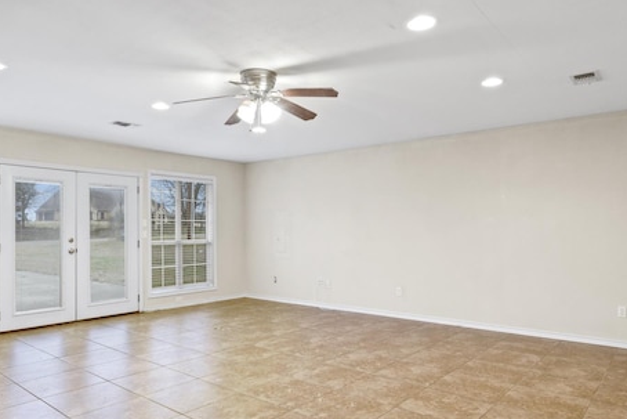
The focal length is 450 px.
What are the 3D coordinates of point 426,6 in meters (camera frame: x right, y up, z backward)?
(0.64, 1.15, -2.66)

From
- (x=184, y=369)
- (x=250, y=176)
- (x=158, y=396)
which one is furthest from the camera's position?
(x=250, y=176)

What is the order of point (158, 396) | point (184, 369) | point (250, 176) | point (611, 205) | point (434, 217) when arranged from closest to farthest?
point (158, 396), point (184, 369), point (611, 205), point (434, 217), point (250, 176)

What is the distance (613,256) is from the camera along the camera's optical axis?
4.84m

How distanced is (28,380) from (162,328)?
2051mm

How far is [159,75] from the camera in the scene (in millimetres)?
3696

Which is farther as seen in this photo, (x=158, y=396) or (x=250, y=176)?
(x=250, y=176)

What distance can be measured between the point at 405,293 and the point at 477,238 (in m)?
1.26

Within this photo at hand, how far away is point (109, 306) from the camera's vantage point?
250 inches

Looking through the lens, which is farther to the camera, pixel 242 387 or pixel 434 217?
pixel 434 217

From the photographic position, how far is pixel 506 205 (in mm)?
5556

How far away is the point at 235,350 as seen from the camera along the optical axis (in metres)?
4.59

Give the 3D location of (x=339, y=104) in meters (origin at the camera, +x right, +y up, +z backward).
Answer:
(0.25, 1.04, -4.58)

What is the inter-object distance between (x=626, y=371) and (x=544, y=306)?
129 centimetres

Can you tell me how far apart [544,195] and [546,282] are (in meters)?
1.00

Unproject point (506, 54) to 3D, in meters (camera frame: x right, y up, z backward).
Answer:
(1.39, 1.11, -3.39)

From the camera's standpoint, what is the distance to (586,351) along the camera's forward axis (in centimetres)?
459

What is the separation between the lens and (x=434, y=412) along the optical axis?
3031 millimetres

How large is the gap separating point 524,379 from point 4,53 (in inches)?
187

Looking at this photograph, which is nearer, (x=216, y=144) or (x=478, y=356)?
(x=478, y=356)

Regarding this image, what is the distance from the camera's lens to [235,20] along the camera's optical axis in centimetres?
279

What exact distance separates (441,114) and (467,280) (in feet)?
7.15

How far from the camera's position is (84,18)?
2.75 meters
